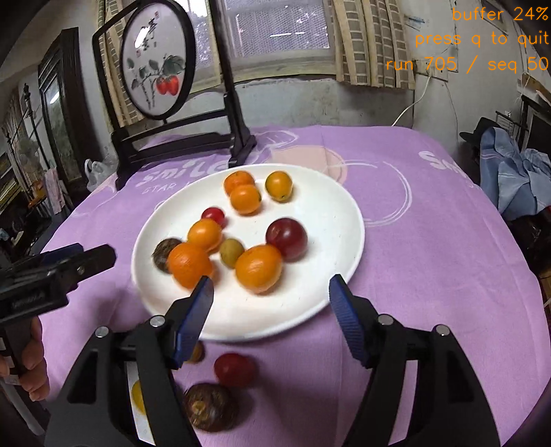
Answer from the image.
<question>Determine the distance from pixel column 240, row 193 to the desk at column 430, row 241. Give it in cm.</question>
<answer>22.9</answer>
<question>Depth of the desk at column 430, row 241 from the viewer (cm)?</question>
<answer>18.5</answer>
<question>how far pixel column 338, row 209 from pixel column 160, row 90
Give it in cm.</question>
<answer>41.8</answer>
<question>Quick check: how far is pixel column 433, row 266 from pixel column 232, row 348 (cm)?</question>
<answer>20.2</answer>
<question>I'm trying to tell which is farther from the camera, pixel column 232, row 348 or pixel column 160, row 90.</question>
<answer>pixel column 160, row 90</answer>
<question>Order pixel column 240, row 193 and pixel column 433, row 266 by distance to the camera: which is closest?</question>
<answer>pixel column 433, row 266</answer>
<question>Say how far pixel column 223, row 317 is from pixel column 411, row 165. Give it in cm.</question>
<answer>34.7</answer>
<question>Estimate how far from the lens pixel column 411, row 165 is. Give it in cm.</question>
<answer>28.8</answer>
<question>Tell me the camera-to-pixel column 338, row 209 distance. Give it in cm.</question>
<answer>23.2</answer>
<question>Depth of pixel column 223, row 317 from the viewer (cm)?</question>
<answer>16.6</answer>
